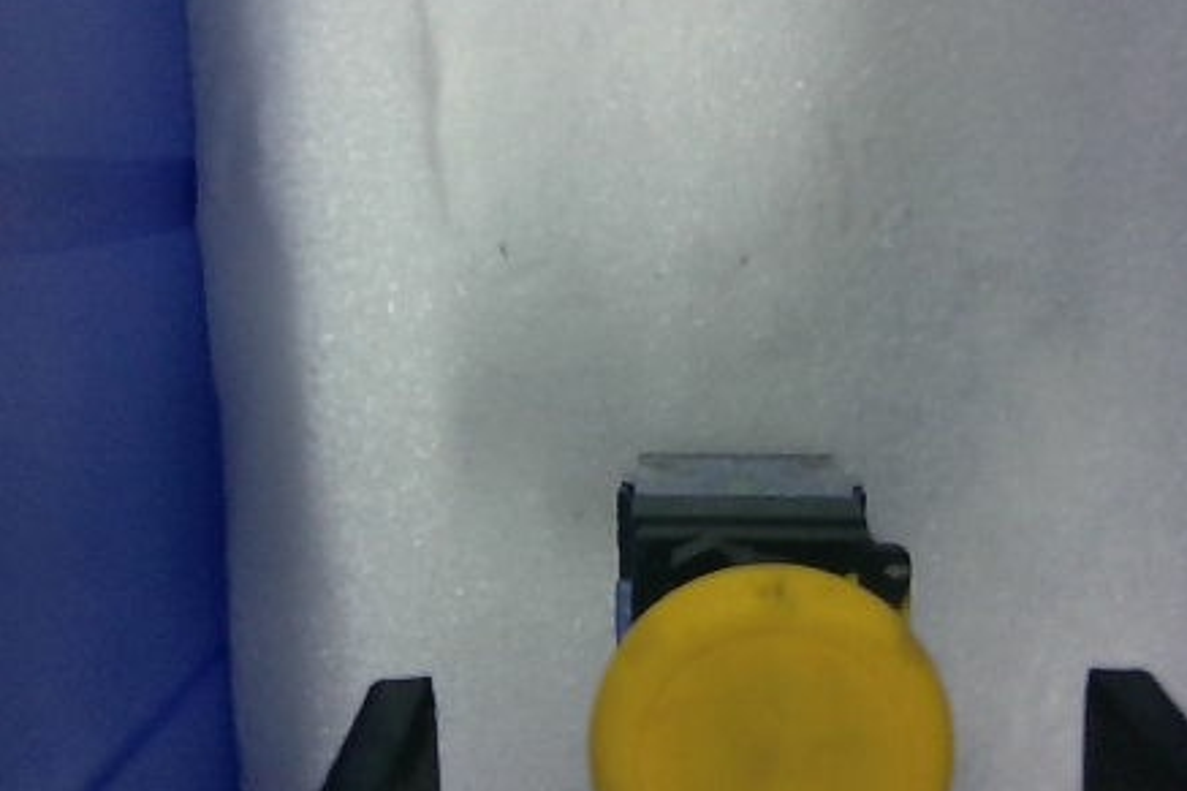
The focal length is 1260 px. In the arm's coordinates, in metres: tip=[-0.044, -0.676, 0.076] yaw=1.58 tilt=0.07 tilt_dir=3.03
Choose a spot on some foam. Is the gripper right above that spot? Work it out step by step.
Foam: pixel (628, 134)
Going straight down, the gripper lands at: (754, 725)
Offset right in the picture ~ -0.015 m
Offset up in the picture ~ 0.078 m
Picture right, in the arm's axes = (cos(yaw), sin(yaw)) = (cos(1.58), sin(1.58)) = (-0.009, 1.000)
Picture up, in the arm's axes = (-sin(yaw), cos(yaw)) = (-1.000, -0.009)
Move = offset right * picture right + offset up * picture up = -0.015 * (-0.009, 1.000) + 0.078 * (-1.000, -0.009) = (-0.078, -0.016) m
New position = tip + move = (-0.044, -0.676) + (-0.078, -0.016) = (-0.122, -0.692) m
Distance to move = sqrt((-0.078)**2 + (-0.016)**2) = 0.080 m
Lined up (within 0.02 m)? 0.080 >= 0.02, so no
